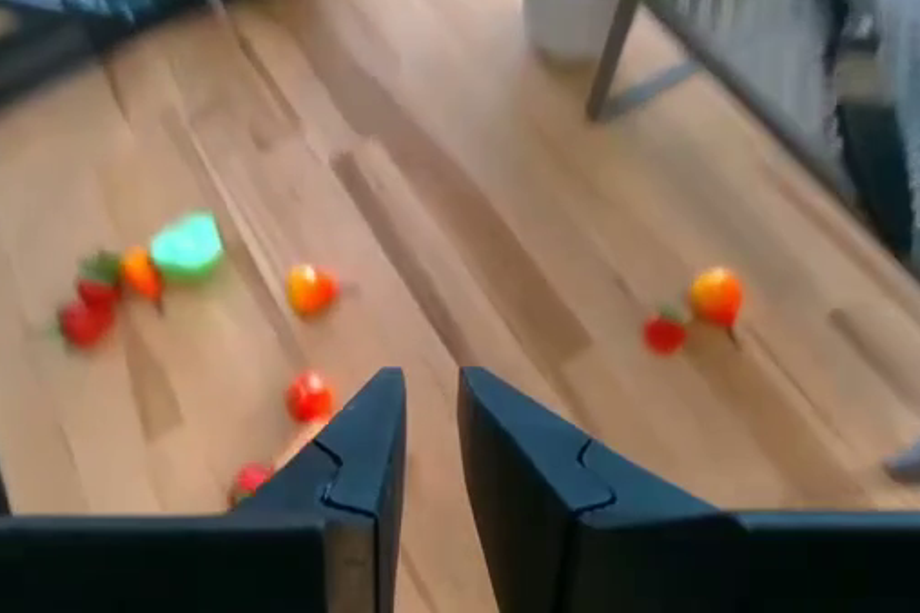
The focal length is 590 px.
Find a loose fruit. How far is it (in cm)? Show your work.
Position in the image: (309, 396)
Edges: (311, 372), (311, 423)
Size in the image = 423 - 372 = 51 px
Actual size ≈ 3.3 cm
Depth = focal length * actual size / size in the image = 590 * 3.3 / 51 = 38.2 cm
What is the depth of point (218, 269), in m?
0.45
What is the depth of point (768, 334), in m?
0.38
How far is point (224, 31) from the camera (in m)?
0.53
